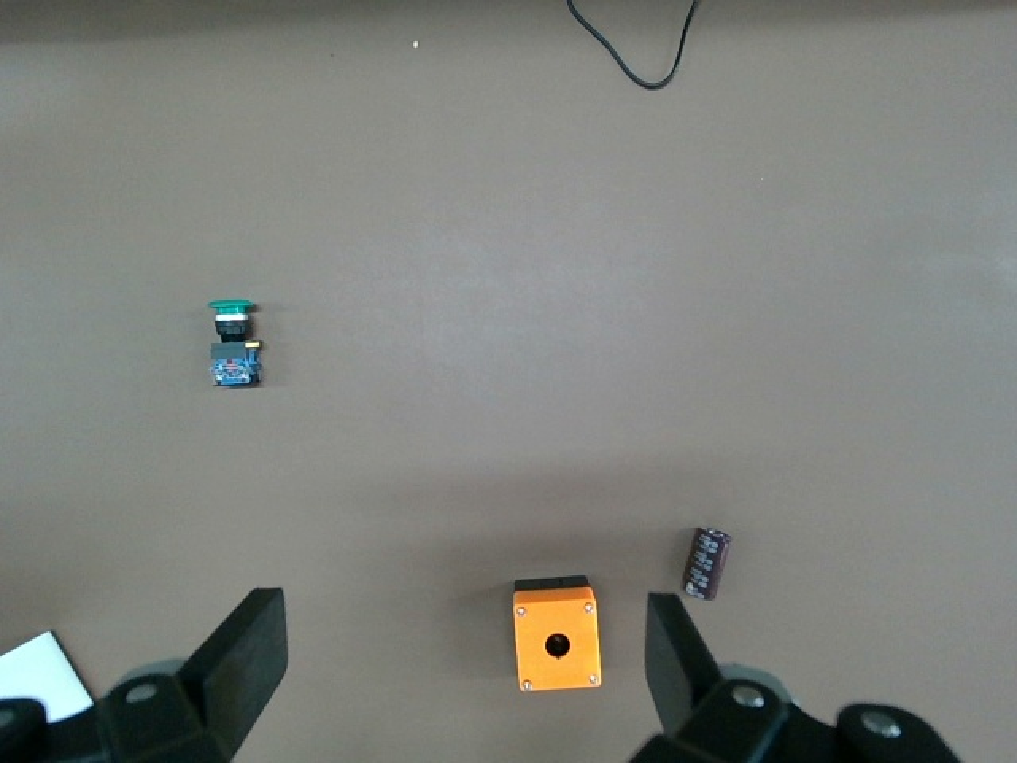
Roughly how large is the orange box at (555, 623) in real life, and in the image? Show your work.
Real size ≈ 9.3 cm
Edges: (553, 579), (560, 688)
Apparent size = √((560 - 553)² + (688 - 579)²) = 109 px
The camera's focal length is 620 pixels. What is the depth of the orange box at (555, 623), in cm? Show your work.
Distance = focal length × real size / apparent size = 620 × 9.3 / 109 = 52.9 cm
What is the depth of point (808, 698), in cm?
59.9
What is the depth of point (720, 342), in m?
0.59
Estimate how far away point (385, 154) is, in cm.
58.2
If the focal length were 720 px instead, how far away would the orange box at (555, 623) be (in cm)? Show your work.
Distance = focal length × real size / apparent size = 720 × 9.3 / 109 = 61.4 cm
